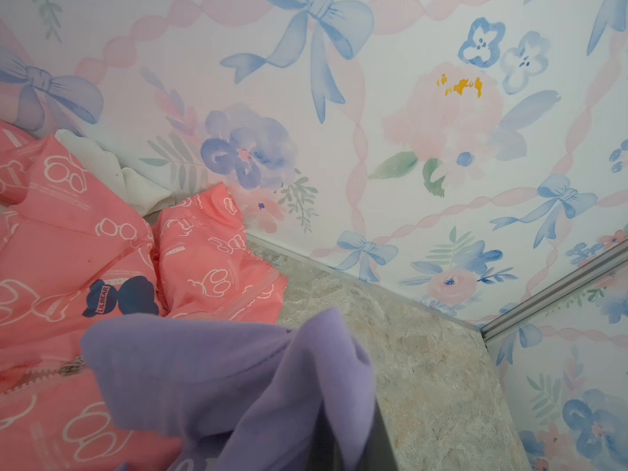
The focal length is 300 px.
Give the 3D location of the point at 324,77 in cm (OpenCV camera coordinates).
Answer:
(1.7, -21.1, 42.3)

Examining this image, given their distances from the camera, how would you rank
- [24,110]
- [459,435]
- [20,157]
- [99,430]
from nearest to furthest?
[99,430] → [20,157] → [24,110] → [459,435]

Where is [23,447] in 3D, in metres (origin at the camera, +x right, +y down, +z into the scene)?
(-0.202, 0.139, 0.233)

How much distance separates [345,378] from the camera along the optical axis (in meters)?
0.075

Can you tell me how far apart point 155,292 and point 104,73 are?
297 millimetres

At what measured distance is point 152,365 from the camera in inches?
5.30

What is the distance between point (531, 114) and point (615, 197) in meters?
0.291

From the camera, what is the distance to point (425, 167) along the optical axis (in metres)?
0.509

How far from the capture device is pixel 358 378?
0.076 meters

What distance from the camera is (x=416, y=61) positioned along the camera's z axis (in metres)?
0.402

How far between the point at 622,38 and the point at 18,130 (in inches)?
33.12

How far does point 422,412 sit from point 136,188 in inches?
23.87

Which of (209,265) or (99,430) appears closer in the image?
(99,430)

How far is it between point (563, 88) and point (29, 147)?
26.86 inches

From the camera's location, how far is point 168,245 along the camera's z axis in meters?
0.413

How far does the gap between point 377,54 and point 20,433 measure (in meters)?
0.498

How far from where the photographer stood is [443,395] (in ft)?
1.933

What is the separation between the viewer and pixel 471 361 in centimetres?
69.7

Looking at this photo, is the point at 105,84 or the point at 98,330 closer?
the point at 98,330

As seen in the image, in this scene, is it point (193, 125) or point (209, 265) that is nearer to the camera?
point (209, 265)

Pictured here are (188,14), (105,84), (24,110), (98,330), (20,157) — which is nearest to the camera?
(98,330)

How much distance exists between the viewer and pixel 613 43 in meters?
0.370

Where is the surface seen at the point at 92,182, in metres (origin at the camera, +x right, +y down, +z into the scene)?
(-0.242, -0.055, 0.358)
